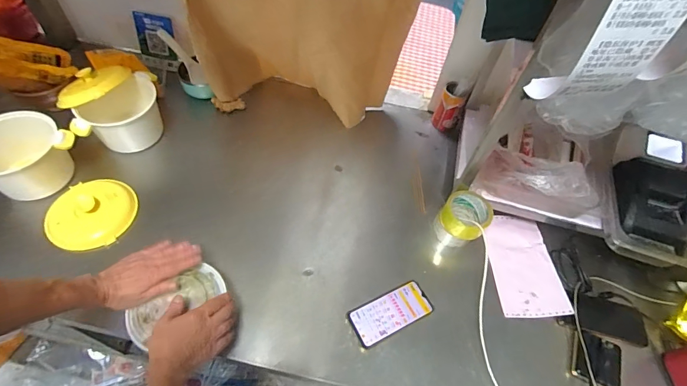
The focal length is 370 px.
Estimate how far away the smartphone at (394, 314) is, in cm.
72.7
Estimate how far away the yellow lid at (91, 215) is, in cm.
78.4
